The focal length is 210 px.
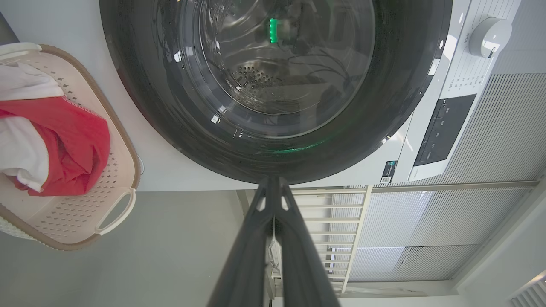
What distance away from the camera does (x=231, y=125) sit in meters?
0.43

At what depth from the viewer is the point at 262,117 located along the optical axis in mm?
437

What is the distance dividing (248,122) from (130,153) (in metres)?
0.27

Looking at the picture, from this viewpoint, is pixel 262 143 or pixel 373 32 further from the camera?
pixel 262 143

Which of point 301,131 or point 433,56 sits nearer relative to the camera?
point 433,56

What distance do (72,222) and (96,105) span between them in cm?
23.0

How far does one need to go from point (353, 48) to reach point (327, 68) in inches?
2.07

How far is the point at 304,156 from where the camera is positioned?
435 mm

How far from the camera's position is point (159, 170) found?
1.551 ft

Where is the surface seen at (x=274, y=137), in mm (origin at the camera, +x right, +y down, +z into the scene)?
(3, -53, 444)

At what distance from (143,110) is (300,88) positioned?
298 mm

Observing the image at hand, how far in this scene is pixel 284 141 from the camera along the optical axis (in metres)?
0.44

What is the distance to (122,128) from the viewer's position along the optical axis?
1.374 ft

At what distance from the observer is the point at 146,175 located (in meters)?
0.48

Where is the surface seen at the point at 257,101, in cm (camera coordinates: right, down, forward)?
(-3.2, -12.6, 42.4)

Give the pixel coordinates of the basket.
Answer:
[115, 213]

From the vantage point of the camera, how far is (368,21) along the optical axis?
0.992 feet
